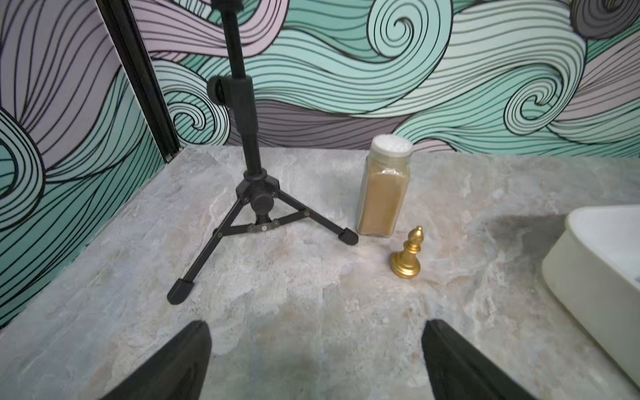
**Question:** Is the spice jar seen at (383, 194) positioned less than 22 cm from the arm's fingertips? (yes/no)
**Answer:** Yes

**Question:** From the wrist camera view, how far is the black tripod stand seen at (256, 194) from the fingertips? Report lengths in centimetres.
**Answer:** 18.3 cm

